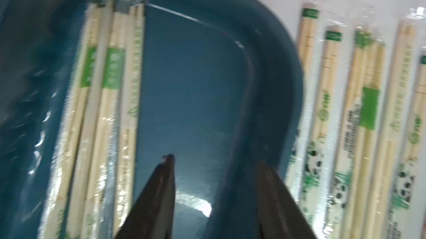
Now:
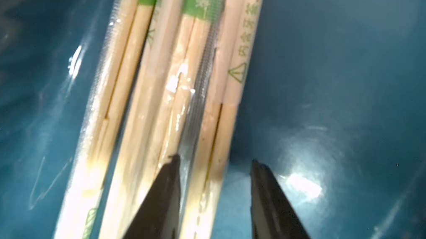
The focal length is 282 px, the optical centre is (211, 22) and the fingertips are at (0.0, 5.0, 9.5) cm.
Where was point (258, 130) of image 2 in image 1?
[148, 139]
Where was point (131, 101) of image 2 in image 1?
[81, 137]
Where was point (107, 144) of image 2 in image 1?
[70, 164]
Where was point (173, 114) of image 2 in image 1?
[104, 134]
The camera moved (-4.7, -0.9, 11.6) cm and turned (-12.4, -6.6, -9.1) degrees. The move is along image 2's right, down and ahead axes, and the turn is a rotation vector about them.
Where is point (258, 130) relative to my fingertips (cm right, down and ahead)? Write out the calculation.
In image 1: (148, 139)
Lens distortion: small
Without the rotation = (148, 139) rotated by (12.4, 6.6, 9.1) degrees = (172, 63)
Parallax in x = 172 - 258 = -86 px
Pixels from centre = 172 - 211 = -39 px
Depth = (focal length * move right - pixels from centre * move ahead) / parallax = (282 * (-4.7) - (-39) * 11.6) / (-86) = (-1325.4 - (-452.4)) / (-86) = -873 / (-86) = 10.2 cm
Right of the camera ~ 1.7 cm
Down from the camera ~ 3.7 cm
Offset = (right, down, depth) - fingertips = (1.7, 3.7, 10.2) - (0.0, 5.0, 9.5) = (1.7, -1.3, 0.7) cm
Between the fingers? maybe
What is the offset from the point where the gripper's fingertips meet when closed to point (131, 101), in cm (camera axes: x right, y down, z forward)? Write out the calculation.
In image 1: (81, 137)
Lens distortion: small, but non-square pixels can throw off triangulation
Depth by eye ~ 9.9 cm
Right of the camera ~ -2.8 cm
Down from the camera ~ 2.6 cm
Offset = (right, down, depth) - fingertips = (-2.8, 2.6, 9.9) - (0.0, 5.0, 9.5) = (-2.8, -2.4, 0.4) cm
Between the fingers? no
